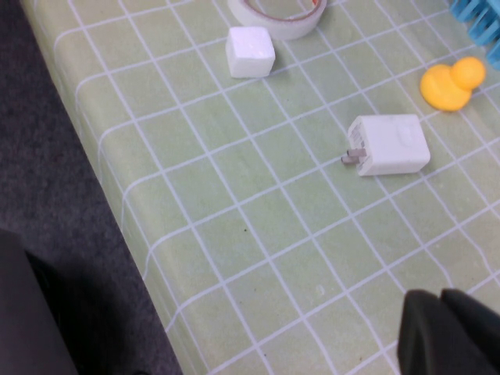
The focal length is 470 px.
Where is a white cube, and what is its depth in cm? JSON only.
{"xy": [248, 46], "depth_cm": 38.1}
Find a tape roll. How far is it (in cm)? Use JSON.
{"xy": [295, 27], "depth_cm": 41.8}
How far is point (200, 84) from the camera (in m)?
0.389
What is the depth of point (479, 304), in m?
0.103
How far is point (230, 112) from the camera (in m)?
0.384
